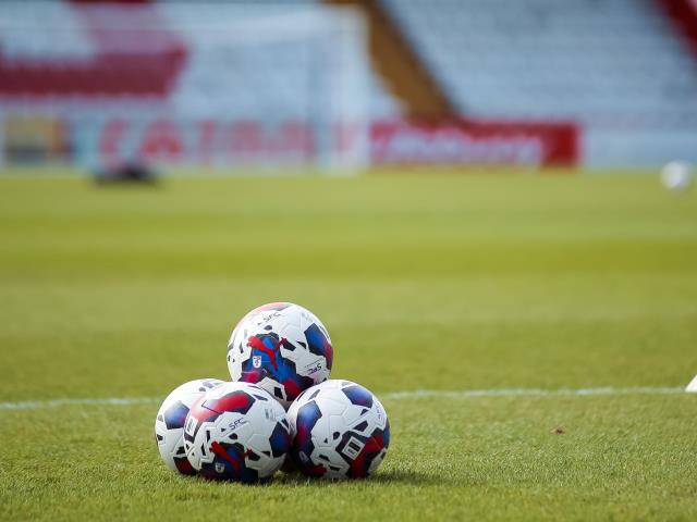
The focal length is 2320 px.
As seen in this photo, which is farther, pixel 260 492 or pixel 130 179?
pixel 130 179

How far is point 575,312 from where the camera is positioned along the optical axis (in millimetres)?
21781

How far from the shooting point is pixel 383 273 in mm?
28797

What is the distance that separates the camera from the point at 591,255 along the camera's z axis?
3250 cm

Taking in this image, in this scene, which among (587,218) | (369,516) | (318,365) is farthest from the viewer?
(587,218)

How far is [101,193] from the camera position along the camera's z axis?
5981 cm

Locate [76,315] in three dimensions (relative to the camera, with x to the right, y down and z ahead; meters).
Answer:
(-2.54, 0.51, 21.73)

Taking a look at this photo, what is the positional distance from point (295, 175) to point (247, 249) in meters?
41.1

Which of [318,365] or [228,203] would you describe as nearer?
[318,365]

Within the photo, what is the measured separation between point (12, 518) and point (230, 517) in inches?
34.0

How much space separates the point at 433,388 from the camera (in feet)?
48.7

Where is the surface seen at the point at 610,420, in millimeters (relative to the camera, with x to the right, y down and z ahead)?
(1427, 869, 12656)

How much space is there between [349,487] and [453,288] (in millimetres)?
16249

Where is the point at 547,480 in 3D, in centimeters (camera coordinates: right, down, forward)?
(85, 94, 995)

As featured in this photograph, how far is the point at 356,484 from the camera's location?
965 centimetres

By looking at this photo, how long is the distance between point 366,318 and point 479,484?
11857mm

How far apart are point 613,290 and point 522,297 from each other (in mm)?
1378

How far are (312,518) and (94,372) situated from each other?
752 cm

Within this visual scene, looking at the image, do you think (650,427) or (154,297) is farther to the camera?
(154,297)

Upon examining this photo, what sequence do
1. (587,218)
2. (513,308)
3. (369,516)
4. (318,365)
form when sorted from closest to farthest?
(369,516)
(318,365)
(513,308)
(587,218)

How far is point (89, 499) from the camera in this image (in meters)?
9.39

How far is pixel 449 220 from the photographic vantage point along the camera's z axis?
146 feet

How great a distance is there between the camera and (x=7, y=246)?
35.1m
